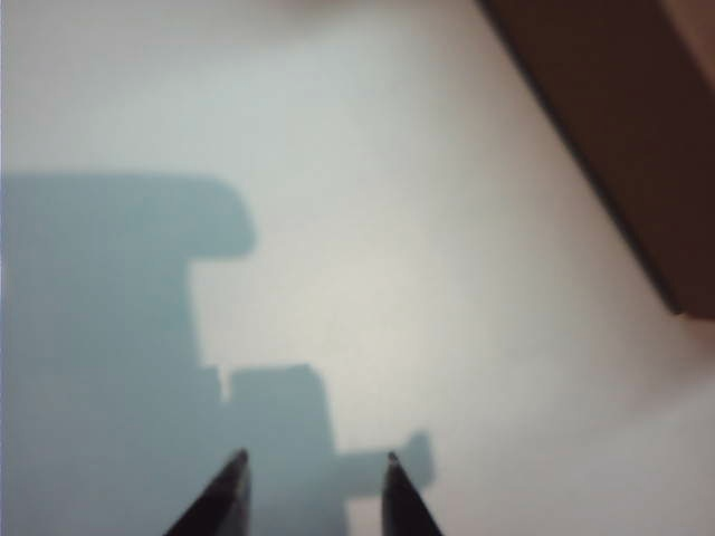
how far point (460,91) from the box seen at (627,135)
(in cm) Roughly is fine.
About 6cm.

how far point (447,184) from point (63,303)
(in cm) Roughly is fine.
About 13cm.

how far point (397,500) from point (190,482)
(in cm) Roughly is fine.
About 11cm.

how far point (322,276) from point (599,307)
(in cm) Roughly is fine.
About 11cm.

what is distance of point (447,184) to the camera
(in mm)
It's 187mm away.

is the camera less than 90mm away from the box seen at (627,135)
no

